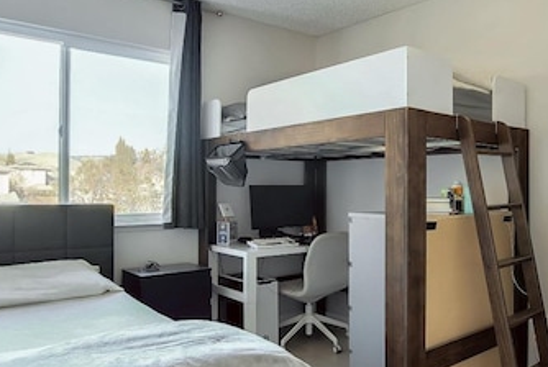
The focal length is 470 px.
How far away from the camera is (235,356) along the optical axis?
164 cm

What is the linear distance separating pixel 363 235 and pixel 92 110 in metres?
2.28

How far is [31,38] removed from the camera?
11.6 feet

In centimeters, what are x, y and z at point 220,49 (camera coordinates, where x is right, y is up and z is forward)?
(-41, 114, 416)

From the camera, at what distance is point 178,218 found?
3808mm

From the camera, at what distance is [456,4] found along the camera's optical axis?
3274 millimetres

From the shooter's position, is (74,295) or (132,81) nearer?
(74,295)

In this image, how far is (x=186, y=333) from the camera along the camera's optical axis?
1.92m

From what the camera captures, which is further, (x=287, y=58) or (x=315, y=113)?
(x=287, y=58)

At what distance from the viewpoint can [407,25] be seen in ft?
12.1

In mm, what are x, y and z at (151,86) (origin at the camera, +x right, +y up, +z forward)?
(-913, 773, 3969)

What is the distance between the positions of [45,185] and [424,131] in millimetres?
2617

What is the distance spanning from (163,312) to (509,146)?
8.34ft

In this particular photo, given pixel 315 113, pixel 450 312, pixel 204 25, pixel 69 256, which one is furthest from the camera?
pixel 204 25

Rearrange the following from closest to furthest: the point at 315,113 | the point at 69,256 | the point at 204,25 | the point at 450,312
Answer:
the point at 450,312 < the point at 315,113 < the point at 69,256 < the point at 204,25

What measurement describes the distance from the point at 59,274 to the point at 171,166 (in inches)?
43.5

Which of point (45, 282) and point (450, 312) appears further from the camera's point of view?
point (45, 282)

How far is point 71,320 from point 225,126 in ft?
5.97

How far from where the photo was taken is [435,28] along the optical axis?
3.45m

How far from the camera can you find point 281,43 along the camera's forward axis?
14.7ft

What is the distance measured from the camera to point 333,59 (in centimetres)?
450

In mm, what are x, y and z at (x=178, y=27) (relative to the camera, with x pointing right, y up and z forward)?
(-699, 1220, 3865)

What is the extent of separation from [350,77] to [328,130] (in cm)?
32
